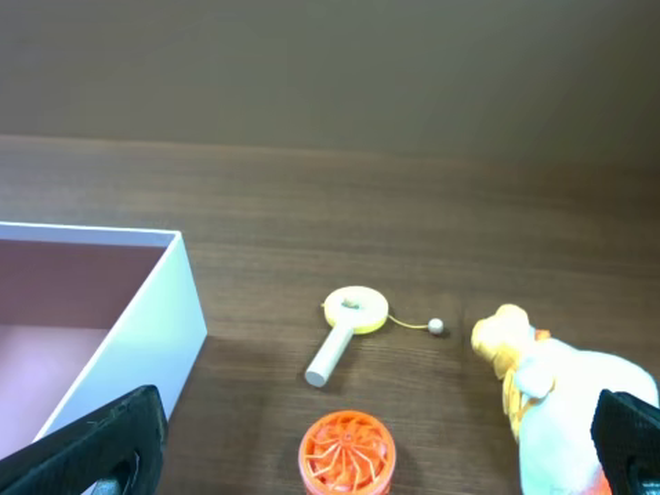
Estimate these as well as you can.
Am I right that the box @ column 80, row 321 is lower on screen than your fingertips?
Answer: No.
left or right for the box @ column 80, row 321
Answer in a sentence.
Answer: Horizontally, the box @ column 80, row 321 is offset from the gripper to the left.
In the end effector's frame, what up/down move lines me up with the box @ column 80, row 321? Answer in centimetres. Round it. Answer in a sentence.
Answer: The up/down move of the end effector in its own frame that lines it up with the box @ column 80, row 321 is 12 cm down.
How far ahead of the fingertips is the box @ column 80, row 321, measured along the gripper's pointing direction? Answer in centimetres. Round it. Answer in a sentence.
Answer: In the gripper's forward direction, the gap from the tips to the box @ column 80, row 321 measures 20 cm.
